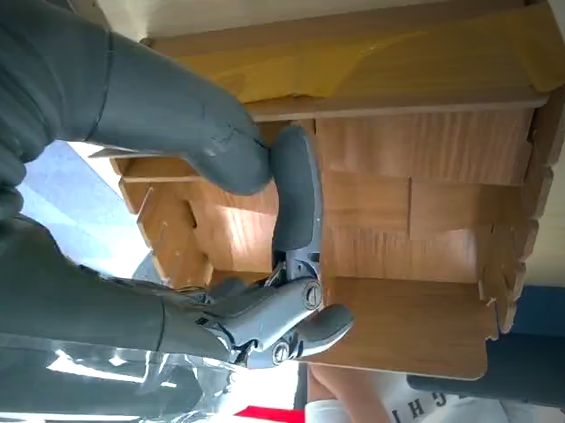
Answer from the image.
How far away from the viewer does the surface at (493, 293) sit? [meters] 0.219
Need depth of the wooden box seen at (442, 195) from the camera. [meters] 0.200
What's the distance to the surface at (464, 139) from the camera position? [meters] 0.168
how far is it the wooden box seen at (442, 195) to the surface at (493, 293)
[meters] 0.070
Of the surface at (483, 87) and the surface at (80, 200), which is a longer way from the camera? surface at (80, 200)
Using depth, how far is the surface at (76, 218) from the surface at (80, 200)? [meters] 0.242
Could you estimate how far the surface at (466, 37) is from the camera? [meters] 0.160
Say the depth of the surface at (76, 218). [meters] 2.179
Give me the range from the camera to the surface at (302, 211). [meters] 0.126
